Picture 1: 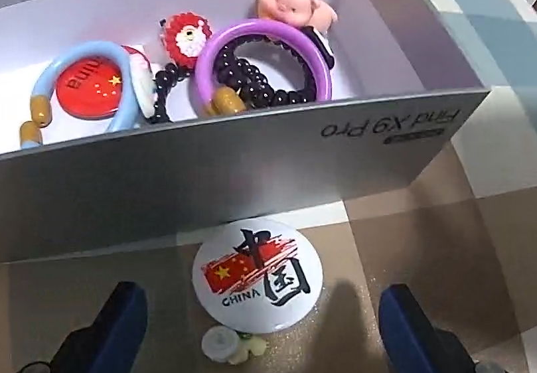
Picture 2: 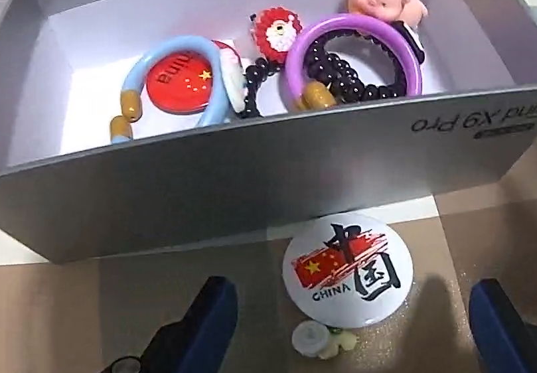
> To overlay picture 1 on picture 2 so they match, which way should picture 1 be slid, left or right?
right
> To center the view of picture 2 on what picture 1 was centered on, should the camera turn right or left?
right
